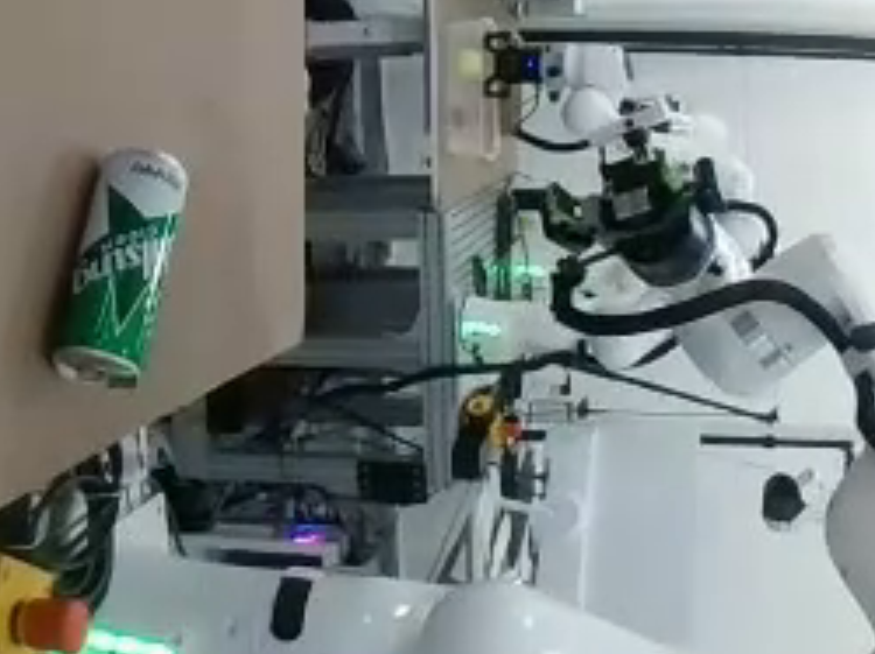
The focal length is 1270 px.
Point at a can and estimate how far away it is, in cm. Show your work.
Pixel: (134, 208)
Edge pixels: (93, 384), (148, 153)
Apparent size = √((148 - 93)² + (384 - 153)²) = 237 px
Actual size ≈ 13.5 cm
Depth = focal length · actual size / apparent size = 1270 · 13.5 / 237 = 72.3 cm
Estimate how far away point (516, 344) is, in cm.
283.2
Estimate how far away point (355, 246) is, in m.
3.081
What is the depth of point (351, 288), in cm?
302.8
